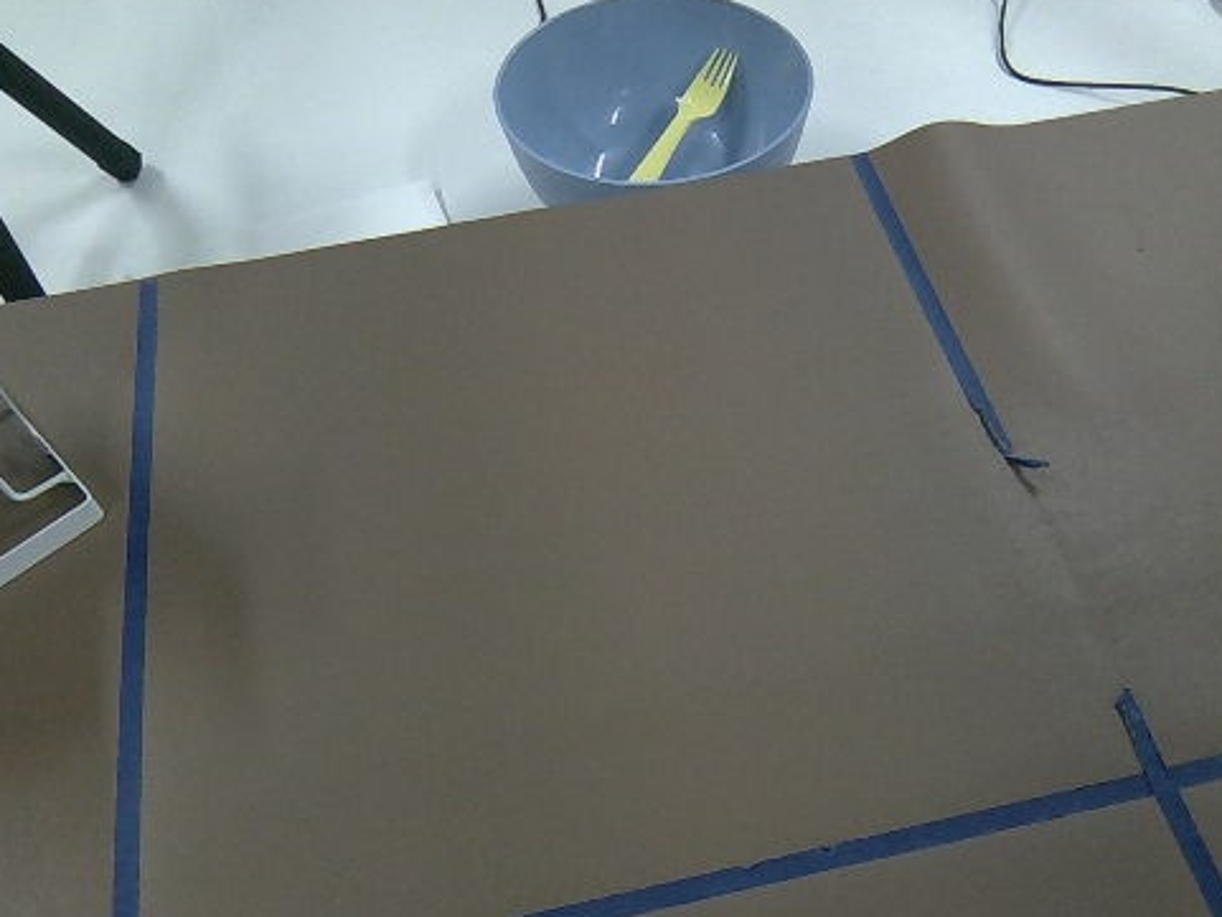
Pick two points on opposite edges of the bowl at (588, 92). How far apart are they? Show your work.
Physical size ≈ 19.6 cm
Opposite edges: (500, 118), (807, 60)
Size in pixels = √((807 - 500)² + (118 - 60)²) = 312 px
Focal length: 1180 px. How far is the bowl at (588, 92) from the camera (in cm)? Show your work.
Distance from the camera = focal length × physical size / size in pixels = 1180 × 19.6 / 312 = 74.1 cm
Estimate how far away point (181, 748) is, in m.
0.487
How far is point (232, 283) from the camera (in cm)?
63.4
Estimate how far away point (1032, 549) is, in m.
0.525
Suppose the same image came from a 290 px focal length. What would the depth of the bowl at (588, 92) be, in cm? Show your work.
Distance from the camera = focal length × physical size / size in pixels = 290 × 19.6 / 312 = 18.2 cm
